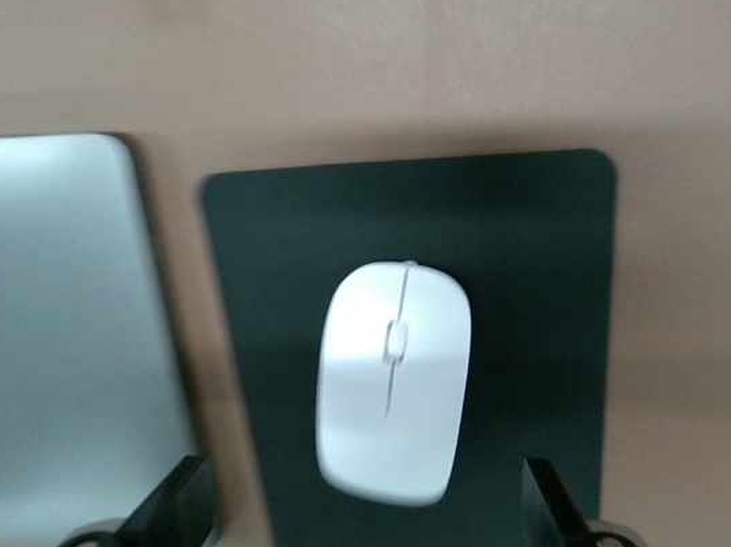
- the white mouse approach depth from the gripper tips: 5.7 cm
- required vertical gripper shift to the white mouse, wrist frame: 1.1 cm up
